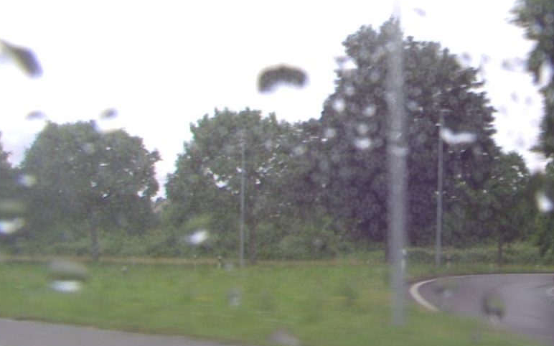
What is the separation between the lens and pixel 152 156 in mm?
57901

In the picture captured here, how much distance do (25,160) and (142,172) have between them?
913 centimetres

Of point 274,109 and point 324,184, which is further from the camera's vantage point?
point 274,109

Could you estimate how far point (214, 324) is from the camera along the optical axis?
9762mm

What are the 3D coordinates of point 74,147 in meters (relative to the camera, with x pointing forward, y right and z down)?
(54.00, -13.85, -1.59)

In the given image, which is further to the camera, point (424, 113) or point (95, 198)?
point (95, 198)

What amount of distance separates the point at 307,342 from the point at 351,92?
110 feet

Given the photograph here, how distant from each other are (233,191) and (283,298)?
41.7 metres

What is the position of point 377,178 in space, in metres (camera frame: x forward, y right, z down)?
(38.53, 5.51, 0.25)

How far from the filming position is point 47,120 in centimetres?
5469

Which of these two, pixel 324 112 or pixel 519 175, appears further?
pixel 519 175

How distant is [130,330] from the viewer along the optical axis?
32.5ft

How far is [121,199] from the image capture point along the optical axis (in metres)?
60.7

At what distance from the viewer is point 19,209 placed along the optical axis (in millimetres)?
54900

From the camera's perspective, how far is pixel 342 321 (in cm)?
980

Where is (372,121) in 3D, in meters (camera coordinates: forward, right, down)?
(38.54, 5.25, -2.71)

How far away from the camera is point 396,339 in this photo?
27.6 feet

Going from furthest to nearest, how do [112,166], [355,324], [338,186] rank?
[112,166], [338,186], [355,324]

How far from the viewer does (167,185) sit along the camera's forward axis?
58463 mm

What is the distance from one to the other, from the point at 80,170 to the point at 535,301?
140 ft

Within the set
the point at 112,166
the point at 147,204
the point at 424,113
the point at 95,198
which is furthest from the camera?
the point at 95,198

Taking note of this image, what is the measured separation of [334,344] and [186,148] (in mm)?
51230

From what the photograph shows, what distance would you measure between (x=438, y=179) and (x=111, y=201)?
30064 millimetres
